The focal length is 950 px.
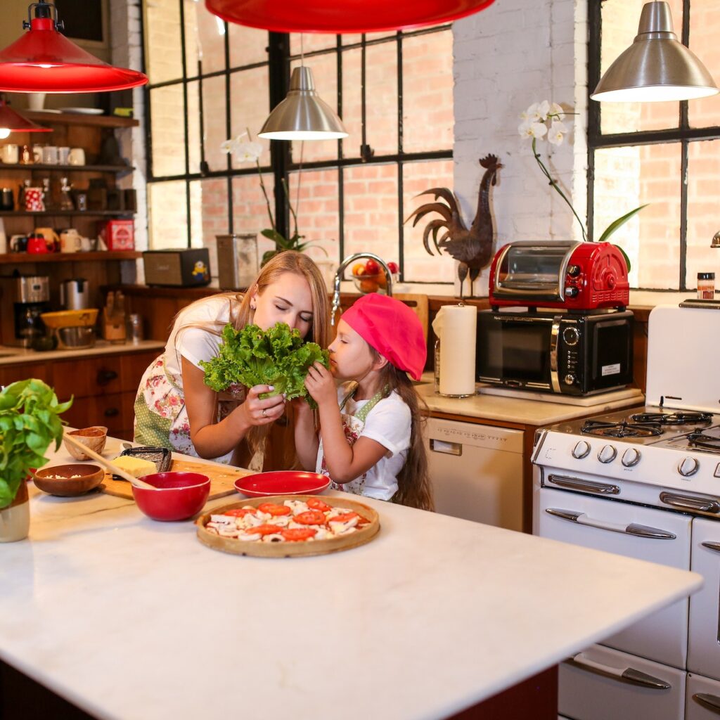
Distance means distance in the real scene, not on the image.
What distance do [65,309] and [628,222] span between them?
350 centimetres

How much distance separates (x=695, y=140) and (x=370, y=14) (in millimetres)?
2306

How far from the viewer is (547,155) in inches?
148

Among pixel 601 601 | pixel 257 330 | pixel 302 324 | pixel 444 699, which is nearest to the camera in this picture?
pixel 444 699

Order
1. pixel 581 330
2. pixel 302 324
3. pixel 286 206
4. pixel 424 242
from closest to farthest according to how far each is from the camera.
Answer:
pixel 302 324, pixel 581 330, pixel 424 242, pixel 286 206

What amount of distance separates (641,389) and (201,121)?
331cm

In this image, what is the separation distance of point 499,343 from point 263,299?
1.27m

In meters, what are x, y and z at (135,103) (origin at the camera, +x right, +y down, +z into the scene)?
(-1.40, -1.60, 5.95)

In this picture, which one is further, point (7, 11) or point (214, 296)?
point (7, 11)

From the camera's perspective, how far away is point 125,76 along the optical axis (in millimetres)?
2154

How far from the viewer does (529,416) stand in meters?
3.11

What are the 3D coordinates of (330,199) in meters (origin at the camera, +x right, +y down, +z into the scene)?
(-0.15, -0.83, 4.95)

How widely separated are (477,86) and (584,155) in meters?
0.57

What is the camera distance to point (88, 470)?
7.38 ft

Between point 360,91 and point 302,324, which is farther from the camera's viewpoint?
point 360,91

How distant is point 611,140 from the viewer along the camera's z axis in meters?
3.71

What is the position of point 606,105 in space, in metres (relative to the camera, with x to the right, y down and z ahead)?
(0.97, -1.00, 3.74)

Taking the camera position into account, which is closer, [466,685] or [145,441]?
[466,685]

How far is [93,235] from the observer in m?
5.98

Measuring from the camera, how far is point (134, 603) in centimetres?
148

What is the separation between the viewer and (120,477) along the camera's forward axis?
7.49 feet

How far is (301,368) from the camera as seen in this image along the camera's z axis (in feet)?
7.04

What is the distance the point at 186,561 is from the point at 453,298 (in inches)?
103
